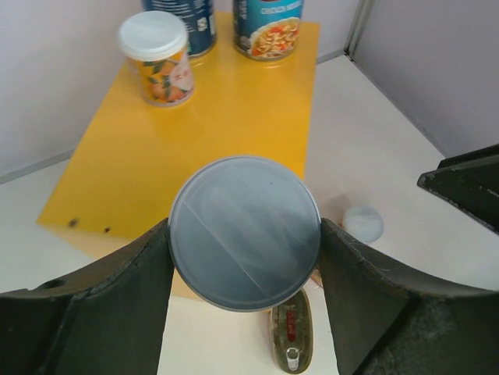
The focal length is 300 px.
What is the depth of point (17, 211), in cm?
65.7
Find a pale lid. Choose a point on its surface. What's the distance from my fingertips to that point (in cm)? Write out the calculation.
Where the fingertips would meet: pixel (247, 226), depth ≈ 14.9 cm
Pale lid: pixel (153, 35), depth ≈ 28.9 cm
Ahead = object depth - fingertip depth = 28.9 - 14.9 = 14.0 cm
Right of the fingertips ≈ -9.2 cm
Down from the fingertips ≈ -16.5 cm
Straight-line distance = √(ahead² + right² + down²) = √(14.0² + (-9.2)² + (-16.5)²) = 23.5 cm
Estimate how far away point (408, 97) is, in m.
0.828
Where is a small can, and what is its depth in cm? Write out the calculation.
Pixel: (266, 23)
Opposite edges: (235, 30), (298, 30)
Apparent size = 298 - 235 = 63 px
Actual size ≈ 7.5 cm
Depth = focal length × actual size / apparent size = 300 × 7.5 / 63 = 35.7 cm
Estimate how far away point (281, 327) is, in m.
0.519
